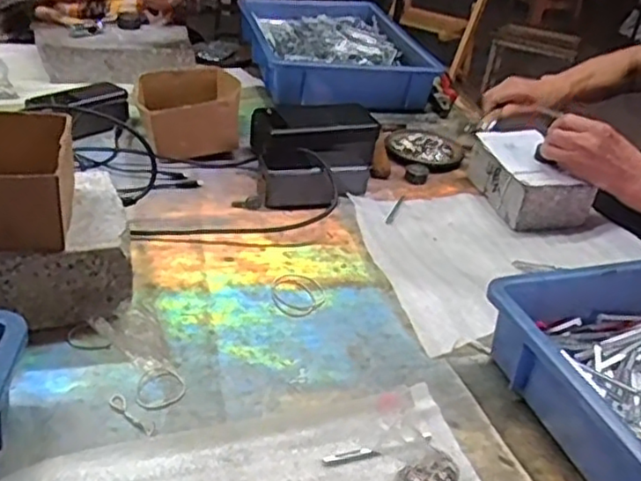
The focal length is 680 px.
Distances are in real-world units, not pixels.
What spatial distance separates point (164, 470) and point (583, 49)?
212.1cm

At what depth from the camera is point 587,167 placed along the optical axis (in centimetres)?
78.1

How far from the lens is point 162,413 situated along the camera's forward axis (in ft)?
1.698

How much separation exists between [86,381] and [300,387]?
171mm

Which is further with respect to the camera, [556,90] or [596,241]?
[556,90]

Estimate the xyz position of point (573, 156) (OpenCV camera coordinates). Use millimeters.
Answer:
(291, -97, 777)

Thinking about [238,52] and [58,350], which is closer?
[58,350]

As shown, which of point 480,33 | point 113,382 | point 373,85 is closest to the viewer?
point 113,382

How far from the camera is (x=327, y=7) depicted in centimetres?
133.1

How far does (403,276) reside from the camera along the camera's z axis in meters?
0.682

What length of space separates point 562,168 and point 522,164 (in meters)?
0.047

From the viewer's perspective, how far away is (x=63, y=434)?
1.616 feet

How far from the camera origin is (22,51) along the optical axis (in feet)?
3.456

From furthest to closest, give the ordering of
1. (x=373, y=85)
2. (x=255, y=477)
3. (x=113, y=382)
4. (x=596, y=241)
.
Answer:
(x=373, y=85) > (x=596, y=241) > (x=113, y=382) > (x=255, y=477)

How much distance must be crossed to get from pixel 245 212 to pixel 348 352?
0.785ft

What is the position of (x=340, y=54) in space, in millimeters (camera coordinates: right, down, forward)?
(34, -315, 1143)

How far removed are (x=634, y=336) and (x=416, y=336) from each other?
0.673 feet

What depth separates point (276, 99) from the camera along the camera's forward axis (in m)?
1.041

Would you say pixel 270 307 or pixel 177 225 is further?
pixel 177 225

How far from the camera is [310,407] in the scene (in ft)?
1.776

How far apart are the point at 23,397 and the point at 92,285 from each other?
10.5 cm

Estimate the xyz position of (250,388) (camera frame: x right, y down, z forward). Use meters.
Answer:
(-0.057, 0.122, 0.553)

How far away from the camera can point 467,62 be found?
254.5 centimetres
